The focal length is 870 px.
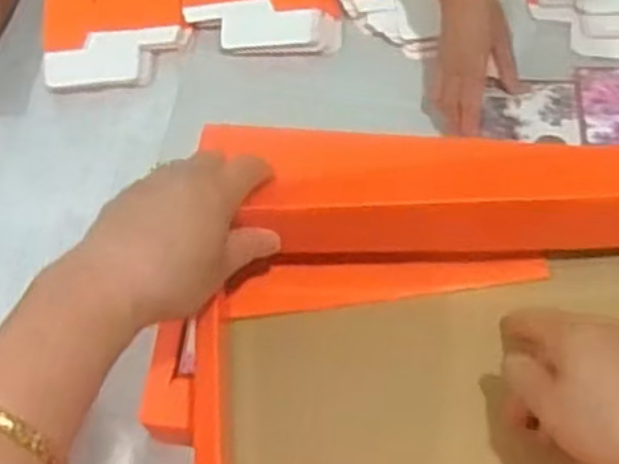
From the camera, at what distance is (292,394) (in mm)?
513

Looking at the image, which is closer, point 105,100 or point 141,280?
point 141,280

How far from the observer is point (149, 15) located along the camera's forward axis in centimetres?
89.8

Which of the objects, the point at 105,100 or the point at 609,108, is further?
the point at 105,100

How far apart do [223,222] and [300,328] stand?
10.9cm

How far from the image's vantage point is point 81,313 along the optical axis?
38.7 centimetres

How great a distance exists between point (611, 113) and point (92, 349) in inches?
21.81

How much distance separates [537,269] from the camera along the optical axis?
53.9cm

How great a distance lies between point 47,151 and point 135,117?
94 millimetres

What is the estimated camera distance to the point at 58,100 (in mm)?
880

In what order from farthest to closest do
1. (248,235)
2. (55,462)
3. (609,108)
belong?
(609,108) → (248,235) → (55,462)

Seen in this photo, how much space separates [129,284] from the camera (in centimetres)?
40.2

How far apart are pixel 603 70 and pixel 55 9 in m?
0.558

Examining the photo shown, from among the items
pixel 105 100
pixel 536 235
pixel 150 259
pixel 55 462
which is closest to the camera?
pixel 55 462

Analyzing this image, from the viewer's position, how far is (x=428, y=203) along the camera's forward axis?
0.553m

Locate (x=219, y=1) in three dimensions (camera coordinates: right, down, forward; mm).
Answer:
(-95, -241, 896)

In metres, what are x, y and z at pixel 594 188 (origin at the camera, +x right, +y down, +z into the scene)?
(0.179, -0.027, 0.546)

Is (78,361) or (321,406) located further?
(321,406)

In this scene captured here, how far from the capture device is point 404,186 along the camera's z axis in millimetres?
558

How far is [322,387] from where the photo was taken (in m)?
0.514

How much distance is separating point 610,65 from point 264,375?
0.483 metres

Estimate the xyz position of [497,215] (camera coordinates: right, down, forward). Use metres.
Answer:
(0.119, -0.011, 0.550)

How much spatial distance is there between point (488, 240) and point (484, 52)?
0.898 feet
